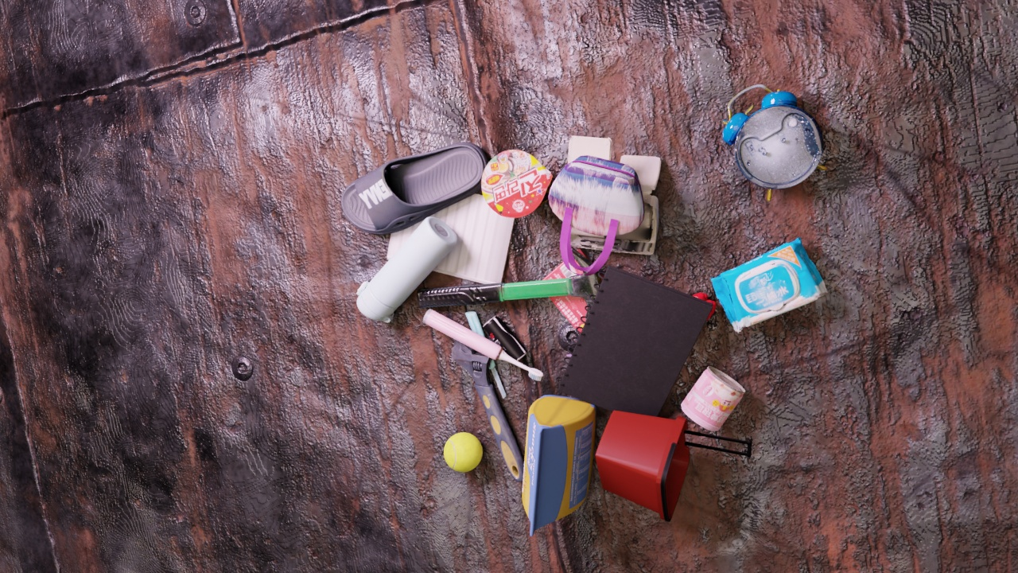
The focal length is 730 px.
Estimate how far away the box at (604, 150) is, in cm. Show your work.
Edges: (600, 137), (600, 250)
Physical size parallel to the image plane ~ 17.2 cm
Size in pixels = 250 - 137 = 113 px
Distance from the camera = focal length * physical size / size in pixels = 730 * 17.2 / 113 = 111.1 cm
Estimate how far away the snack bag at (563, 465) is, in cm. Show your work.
Edges: (543, 395), (532, 534)
Physical size parallel to the image plane ~ 21.2 cm
Size in pixels = sqrt((543 - 532)**2 + (534 - 395)**2) = 139 px
Distance from the camera = focal length * physical size / size in pixels = 730 * 21.2 / 139 = 111.3 cm
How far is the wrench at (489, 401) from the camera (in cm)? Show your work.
Edges: (454, 341), (521, 475)
Physical size parallel to the image plane ~ 25.2 cm
Size in pixels = sqrt((521 - 454)**2 + (475 - 341)**2) = 150 px
Distance from the camera = focal length * physical size / size in pixels = 730 * 25.2 / 150 = 122.6 cm
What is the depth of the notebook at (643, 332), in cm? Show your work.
Edges: (659, 284), (610, 410)
Physical size parallel to the image plane ~ 20.6 cm
Size in pixels = sqrt((659 - 610)**2 + (410 - 284)**2) = 135 px
Distance from the camera = focal length * physical size / size in pixels = 730 * 20.6 / 135 = 111.4 cm
